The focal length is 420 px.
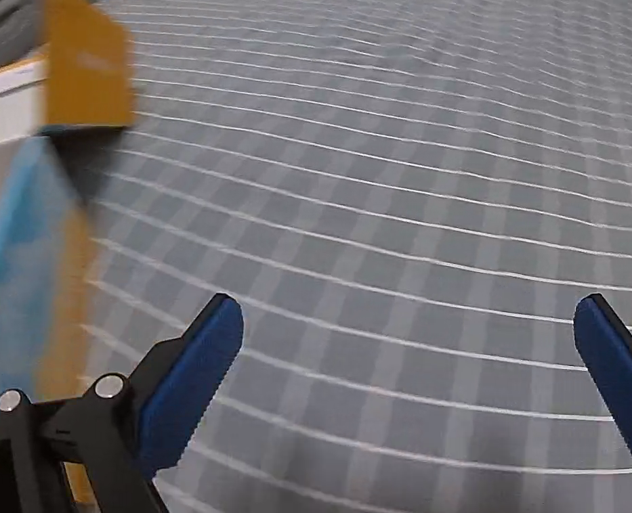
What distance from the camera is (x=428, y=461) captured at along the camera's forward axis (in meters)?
0.220

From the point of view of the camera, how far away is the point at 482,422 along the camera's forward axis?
0.228 meters

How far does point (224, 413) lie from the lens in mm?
251

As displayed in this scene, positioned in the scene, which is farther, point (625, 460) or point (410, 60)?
point (410, 60)

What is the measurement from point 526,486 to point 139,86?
623 mm

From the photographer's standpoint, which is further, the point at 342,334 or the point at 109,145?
the point at 109,145

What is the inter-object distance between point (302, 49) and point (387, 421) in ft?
1.677

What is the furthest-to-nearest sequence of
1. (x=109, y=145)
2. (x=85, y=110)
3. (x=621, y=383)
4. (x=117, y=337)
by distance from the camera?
(x=109, y=145)
(x=85, y=110)
(x=117, y=337)
(x=621, y=383)

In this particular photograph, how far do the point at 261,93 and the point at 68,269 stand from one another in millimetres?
316

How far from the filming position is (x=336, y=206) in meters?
0.353

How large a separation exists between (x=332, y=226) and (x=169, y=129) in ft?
0.800

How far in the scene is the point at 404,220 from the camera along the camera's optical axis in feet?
1.109

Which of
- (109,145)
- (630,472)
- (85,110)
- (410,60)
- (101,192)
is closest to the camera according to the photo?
(630,472)

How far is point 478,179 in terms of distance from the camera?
36.2cm

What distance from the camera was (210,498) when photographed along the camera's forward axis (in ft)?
0.725

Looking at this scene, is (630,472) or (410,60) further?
(410,60)

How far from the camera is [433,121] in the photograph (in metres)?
0.423

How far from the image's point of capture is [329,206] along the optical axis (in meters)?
0.353

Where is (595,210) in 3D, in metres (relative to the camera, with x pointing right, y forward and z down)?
(0.255, 0.322, -0.036)

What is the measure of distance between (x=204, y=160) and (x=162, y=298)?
159 millimetres

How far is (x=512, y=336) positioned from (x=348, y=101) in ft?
1.057

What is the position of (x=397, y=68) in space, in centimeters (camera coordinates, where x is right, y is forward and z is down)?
(10.2, 50.3, -24.8)

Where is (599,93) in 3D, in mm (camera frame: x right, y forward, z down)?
(390, 449, -220)
